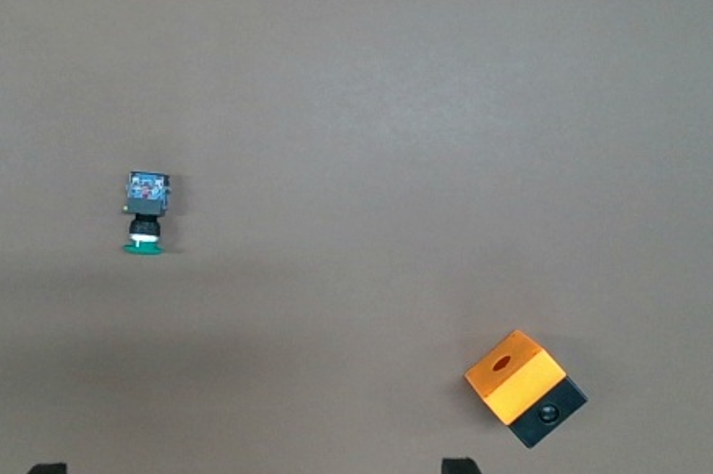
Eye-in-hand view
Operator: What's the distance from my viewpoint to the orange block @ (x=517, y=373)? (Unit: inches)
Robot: Estimated at 22.4 in.
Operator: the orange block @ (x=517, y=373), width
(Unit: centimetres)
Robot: 6.9 cm, roughly.
